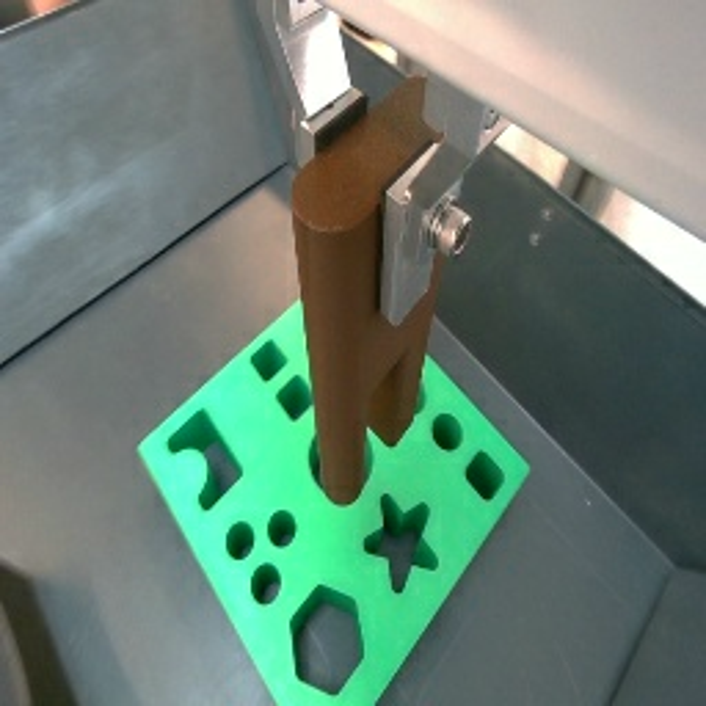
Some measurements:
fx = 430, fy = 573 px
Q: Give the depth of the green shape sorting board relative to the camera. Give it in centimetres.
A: ~36.4 centimetres
